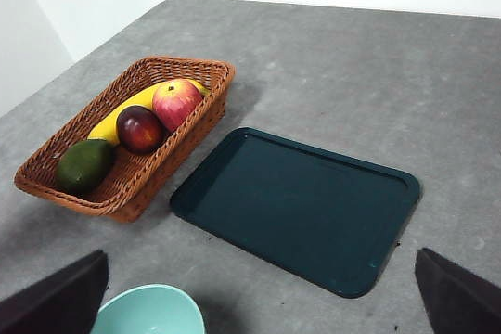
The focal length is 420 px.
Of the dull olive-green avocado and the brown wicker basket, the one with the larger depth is the brown wicker basket.
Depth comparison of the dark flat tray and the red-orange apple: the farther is the red-orange apple.
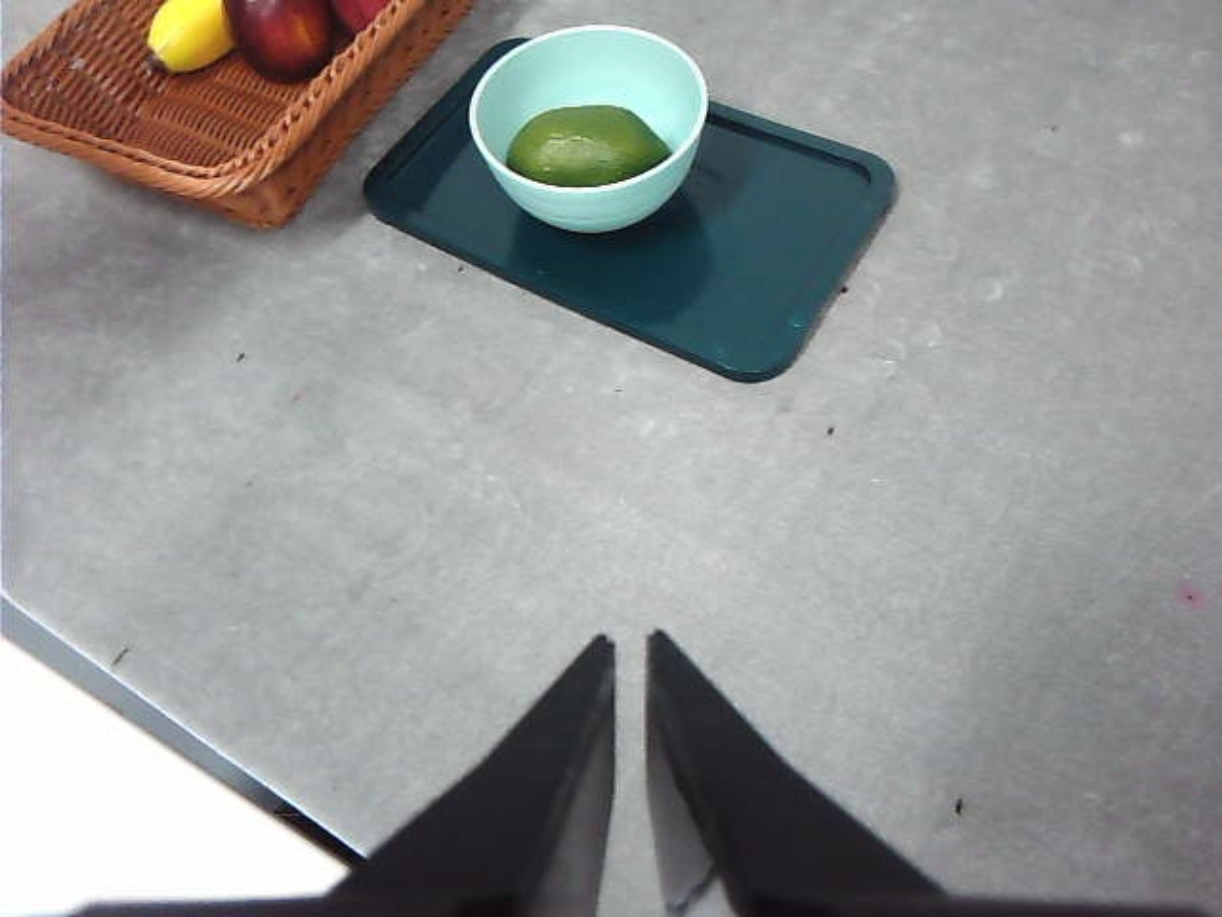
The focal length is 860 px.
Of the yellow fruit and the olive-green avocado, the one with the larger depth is the yellow fruit.
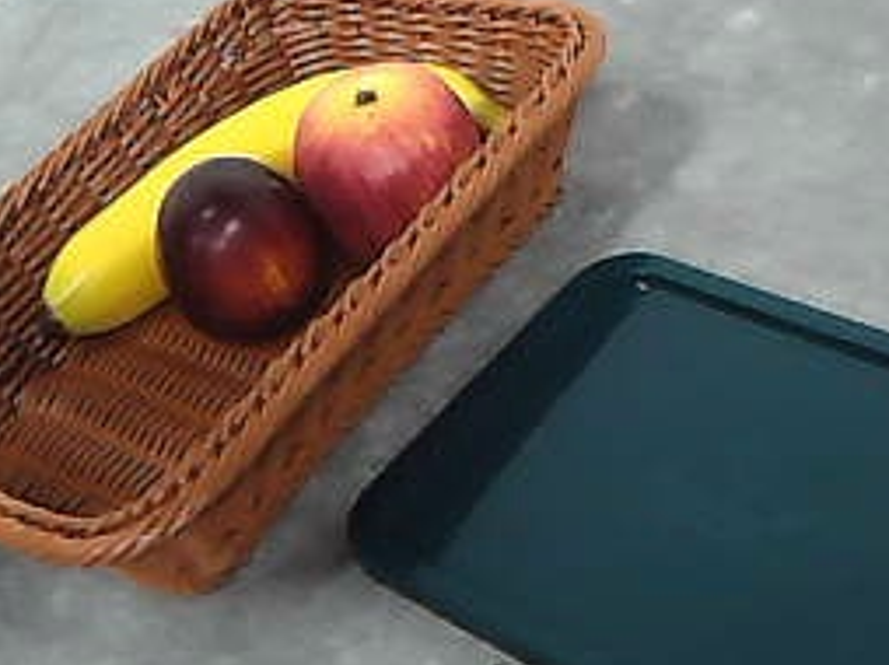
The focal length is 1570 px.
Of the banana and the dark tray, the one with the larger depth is the banana.
